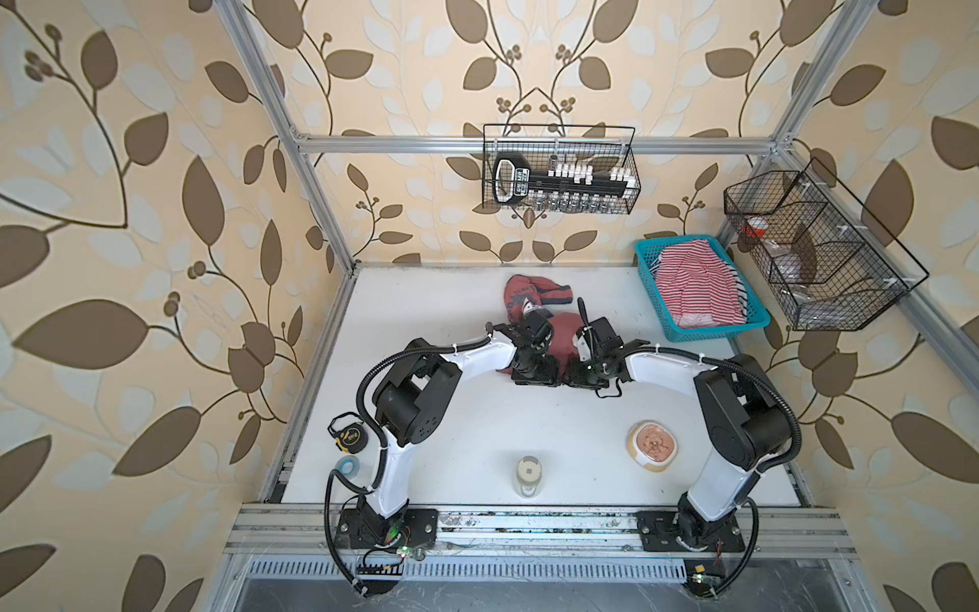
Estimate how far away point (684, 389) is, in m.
0.577
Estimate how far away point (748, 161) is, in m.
0.989
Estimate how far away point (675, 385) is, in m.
0.595
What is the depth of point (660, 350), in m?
0.641
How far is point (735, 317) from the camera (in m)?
1.000
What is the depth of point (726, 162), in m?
0.988
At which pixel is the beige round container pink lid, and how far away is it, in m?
(652, 445), 0.840 m
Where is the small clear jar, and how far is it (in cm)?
(528, 478), 72.5 cm
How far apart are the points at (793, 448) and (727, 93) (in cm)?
77.9
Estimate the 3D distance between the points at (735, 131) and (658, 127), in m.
0.193
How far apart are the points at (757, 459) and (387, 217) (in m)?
1.034
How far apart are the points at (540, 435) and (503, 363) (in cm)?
29.6
